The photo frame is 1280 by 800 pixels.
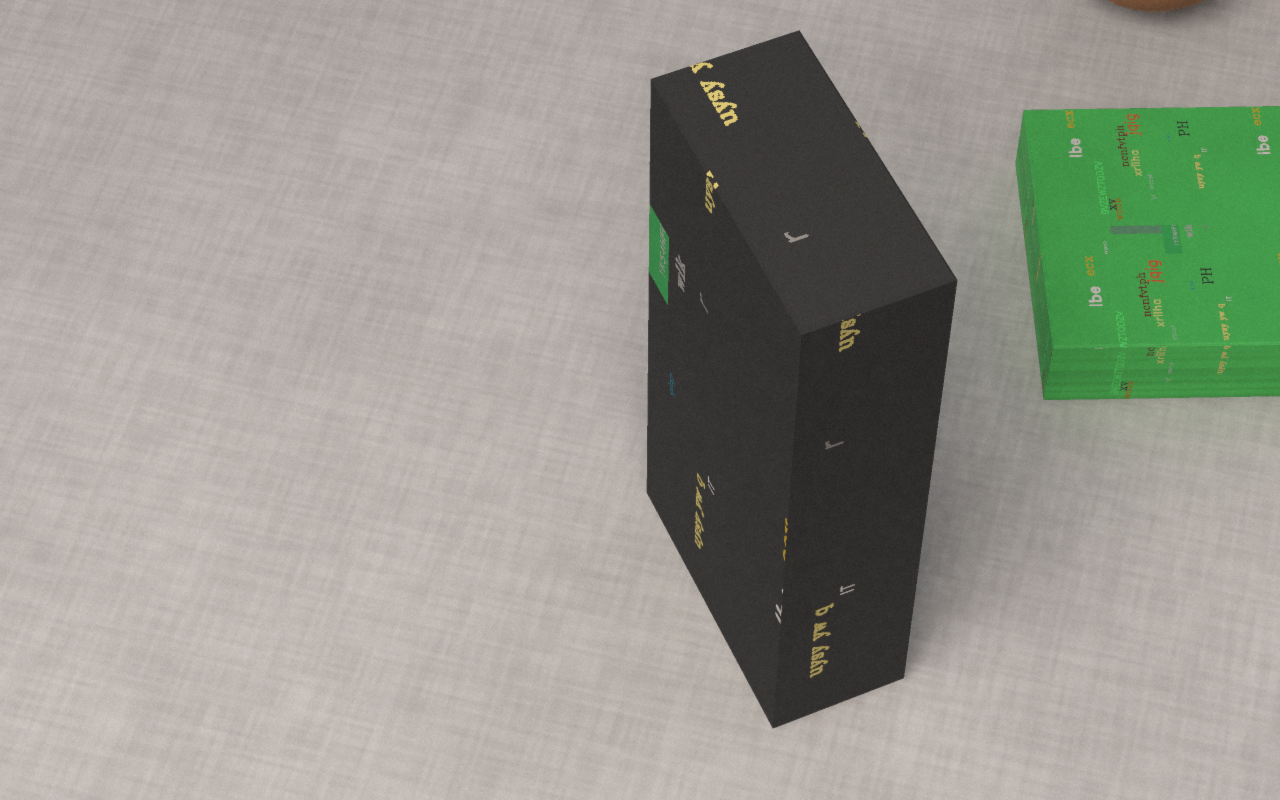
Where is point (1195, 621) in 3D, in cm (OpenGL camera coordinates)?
(15.2, -6.1, -88.2)

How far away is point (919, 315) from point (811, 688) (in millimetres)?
153

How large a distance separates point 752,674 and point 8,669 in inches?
7.90

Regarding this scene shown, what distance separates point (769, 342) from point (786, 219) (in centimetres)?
2.9

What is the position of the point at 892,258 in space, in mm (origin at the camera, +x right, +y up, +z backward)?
(57, 32, -732)

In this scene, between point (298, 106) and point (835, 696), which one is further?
point (298, 106)

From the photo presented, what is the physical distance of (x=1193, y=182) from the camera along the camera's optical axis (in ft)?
3.083

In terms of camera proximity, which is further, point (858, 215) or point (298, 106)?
point (298, 106)

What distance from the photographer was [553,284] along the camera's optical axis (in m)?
0.950

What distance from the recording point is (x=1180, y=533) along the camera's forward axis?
89.9 cm

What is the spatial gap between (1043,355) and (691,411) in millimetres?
139

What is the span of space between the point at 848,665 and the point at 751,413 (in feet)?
0.334

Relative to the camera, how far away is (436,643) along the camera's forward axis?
2.876 feet

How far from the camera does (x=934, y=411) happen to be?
2.525 feet

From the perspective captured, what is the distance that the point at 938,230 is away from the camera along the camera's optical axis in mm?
962

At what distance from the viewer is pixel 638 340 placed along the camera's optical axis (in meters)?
0.938

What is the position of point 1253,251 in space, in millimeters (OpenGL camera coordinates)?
(176, 43, -925)

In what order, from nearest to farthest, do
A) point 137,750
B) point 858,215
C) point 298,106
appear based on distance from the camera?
point 858,215, point 137,750, point 298,106

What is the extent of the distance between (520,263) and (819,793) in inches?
7.72

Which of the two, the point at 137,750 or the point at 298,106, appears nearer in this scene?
the point at 137,750

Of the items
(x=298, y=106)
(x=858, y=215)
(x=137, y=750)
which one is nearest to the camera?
(x=858, y=215)

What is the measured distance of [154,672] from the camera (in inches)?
34.29

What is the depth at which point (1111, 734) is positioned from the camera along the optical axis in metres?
0.861
